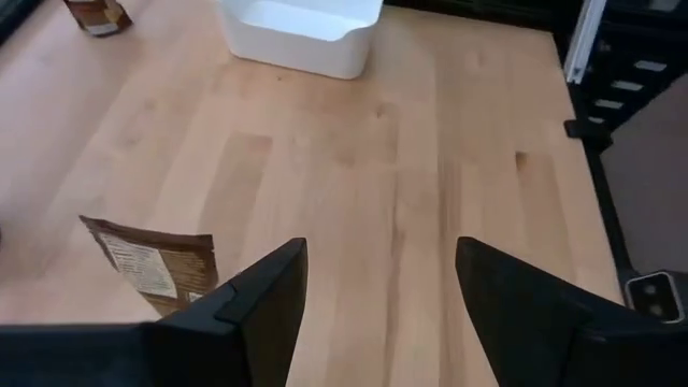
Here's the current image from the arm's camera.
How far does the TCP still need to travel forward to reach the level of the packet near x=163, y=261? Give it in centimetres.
Looks like 9.6 centimeters.

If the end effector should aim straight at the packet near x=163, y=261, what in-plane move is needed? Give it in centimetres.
You'd go 12.7 centimeters left and 5.9 centimeters down.

